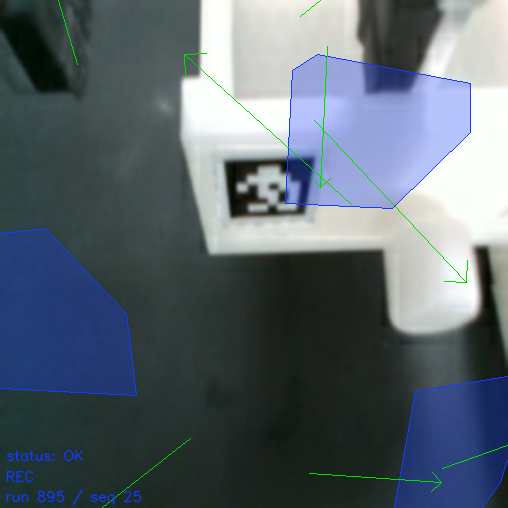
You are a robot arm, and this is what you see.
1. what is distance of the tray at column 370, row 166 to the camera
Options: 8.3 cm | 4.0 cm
8.3 cm
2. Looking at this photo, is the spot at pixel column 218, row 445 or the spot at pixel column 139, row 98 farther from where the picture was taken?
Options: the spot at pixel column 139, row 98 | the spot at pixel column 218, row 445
the spot at pixel column 139, row 98
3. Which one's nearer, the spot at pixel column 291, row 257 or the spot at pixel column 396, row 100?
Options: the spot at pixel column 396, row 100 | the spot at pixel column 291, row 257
the spot at pixel column 396, row 100
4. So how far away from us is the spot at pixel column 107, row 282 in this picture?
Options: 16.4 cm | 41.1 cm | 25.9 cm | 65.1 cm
16.4 cm
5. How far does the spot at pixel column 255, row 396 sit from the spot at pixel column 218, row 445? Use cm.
1.9 cm
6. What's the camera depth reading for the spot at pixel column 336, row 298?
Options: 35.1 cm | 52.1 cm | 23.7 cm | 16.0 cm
16.0 cm
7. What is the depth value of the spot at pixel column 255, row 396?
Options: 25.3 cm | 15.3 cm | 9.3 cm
15.3 cm
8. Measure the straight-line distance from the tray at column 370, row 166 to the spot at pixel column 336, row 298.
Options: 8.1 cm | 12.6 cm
8.1 cm
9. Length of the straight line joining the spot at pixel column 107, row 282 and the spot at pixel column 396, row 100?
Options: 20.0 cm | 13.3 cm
13.3 cm
